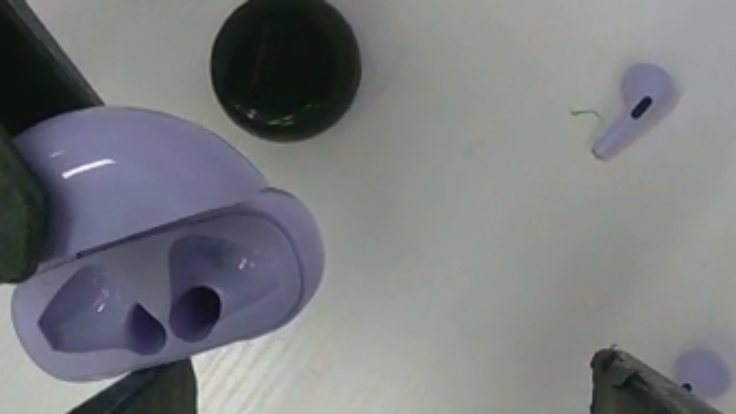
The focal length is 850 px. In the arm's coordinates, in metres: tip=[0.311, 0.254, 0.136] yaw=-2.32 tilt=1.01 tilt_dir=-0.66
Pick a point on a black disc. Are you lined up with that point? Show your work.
Black disc: at (284, 62)
Going straight down, the gripper lands at: (446, 368)
Error right in the image ~ -0.048 m
Error up in the image ~ 0.096 m
Image right, in the arm's axes = (cos(yaw), sin(yaw)) = (cos(-2.32), sin(-2.32)) = (-0.681, -0.732)
Image up, in the arm's axes = (-sin(yaw), cos(yaw)) = (0.732, -0.681)
Move = error right * image right + error up * image up = -0.048 * (-0.681, -0.732) + 0.096 * (0.732, -0.681) = (0.103, -0.030) m
New position = tip + move = (0.311, 0.254) + (0.103, -0.030) = (0.414, 0.224) m
Distance to move = sqrt(0.103**2 + (-0.030)**2) = 0.107 m
Lined up (within 0.02 m)? 0.107 >= 0.02, so no
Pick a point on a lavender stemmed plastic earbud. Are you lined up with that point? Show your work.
Lavender stemmed plastic earbud: at (647, 88)
Going straight down, the gripper lands at: (446, 368)
Error right in the image ~ 0.063 m
Error up in the image ~ 0.086 m
Image right, in the arm's axes = (cos(yaw), sin(yaw)) = (cos(-2.32), sin(-2.32)) = (-0.681, -0.732)
Image up, in the arm's axes = (-sin(yaw), cos(yaw)) = (0.732, -0.681)
Move = error right * image right + error up * image up = 0.063 * (-0.681, -0.732) + 0.086 * (0.732, -0.681) = (0.020, -0.105) m
New position = tip + move = (0.311, 0.254) + (0.020, -0.105) = (0.331, 0.149) m
Distance to move = sqrt(0.020**2 + (-0.105)**2) = 0.107 m
Lined up (within 0.02 m)? 0.107 >= 0.02, so no
